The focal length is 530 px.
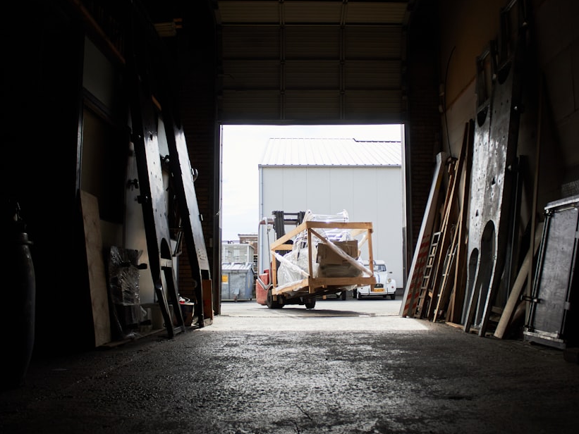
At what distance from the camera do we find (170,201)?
9.18 m

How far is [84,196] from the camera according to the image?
564 cm

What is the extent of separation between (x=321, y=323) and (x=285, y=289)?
547cm

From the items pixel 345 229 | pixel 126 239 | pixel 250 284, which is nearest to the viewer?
pixel 126 239

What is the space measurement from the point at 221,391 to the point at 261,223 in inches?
608

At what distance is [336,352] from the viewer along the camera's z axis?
16.2ft

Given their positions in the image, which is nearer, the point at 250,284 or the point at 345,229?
the point at 345,229

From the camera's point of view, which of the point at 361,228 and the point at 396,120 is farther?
the point at 361,228

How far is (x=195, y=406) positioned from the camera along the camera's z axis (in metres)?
2.91

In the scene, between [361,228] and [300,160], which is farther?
[300,160]

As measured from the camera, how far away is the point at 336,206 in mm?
27704

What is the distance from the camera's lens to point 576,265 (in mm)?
4751

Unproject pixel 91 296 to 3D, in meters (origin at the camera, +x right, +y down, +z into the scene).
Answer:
(-1.96, 0.79, 5.34)

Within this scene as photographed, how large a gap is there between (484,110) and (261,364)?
17.4 ft

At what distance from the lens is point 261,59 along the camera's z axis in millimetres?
10817

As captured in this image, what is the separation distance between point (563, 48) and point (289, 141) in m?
26.2

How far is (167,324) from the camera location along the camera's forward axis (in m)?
6.41

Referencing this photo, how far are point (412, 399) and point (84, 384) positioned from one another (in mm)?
2179

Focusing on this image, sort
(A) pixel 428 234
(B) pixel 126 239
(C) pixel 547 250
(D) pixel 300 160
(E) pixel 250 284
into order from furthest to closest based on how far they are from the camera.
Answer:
(D) pixel 300 160
(E) pixel 250 284
(A) pixel 428 234
(B) pixel 126 239
(C) pixel 547 250

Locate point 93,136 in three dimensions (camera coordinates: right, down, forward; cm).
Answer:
(-232, -96, 636)

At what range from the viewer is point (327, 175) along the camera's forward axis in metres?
27.7

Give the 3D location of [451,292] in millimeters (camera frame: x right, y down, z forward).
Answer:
(2567, 1188, 8262)

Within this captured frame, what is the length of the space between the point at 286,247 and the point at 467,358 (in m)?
10.8
